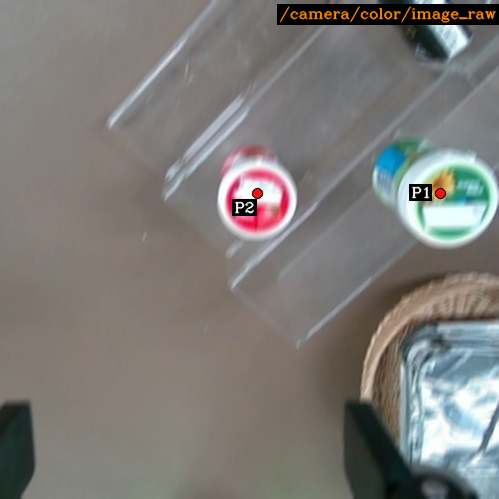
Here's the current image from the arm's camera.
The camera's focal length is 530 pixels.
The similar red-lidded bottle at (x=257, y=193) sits 22.9 centimeters from the gripper's fingertips.
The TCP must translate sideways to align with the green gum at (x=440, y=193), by 13.4 centimeters right.
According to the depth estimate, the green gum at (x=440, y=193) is 30.6 centimeters from the camera.
